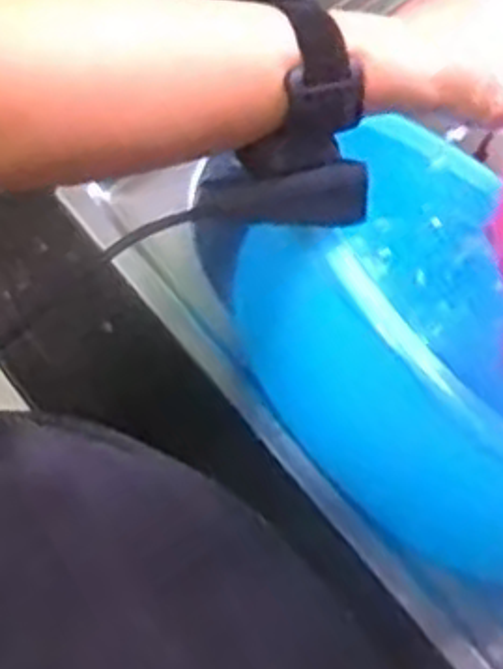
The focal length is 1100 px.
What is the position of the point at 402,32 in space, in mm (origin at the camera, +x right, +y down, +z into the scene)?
(65, -130, 459)

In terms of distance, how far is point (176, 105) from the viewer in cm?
40.5

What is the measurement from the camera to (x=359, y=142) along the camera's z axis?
2.513ft

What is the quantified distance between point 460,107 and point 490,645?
11.39 inches

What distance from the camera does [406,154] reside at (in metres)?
0.770

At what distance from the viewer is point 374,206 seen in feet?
2.586

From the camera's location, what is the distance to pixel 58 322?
653 mm

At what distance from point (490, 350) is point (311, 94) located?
398 millimetres

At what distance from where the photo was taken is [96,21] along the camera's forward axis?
0.388m

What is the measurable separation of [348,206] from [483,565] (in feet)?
0.798

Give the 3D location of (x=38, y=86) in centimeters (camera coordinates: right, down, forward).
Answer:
(-7.3, -8.5, 37.2)

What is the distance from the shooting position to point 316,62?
432 millimetres

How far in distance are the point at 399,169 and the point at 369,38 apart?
33.0 centimetres

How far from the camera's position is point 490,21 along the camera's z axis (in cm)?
49.2

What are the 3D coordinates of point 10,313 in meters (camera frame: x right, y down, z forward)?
(-0.138, -0.014, 0.648)

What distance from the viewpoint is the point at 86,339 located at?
65.5 centimetres
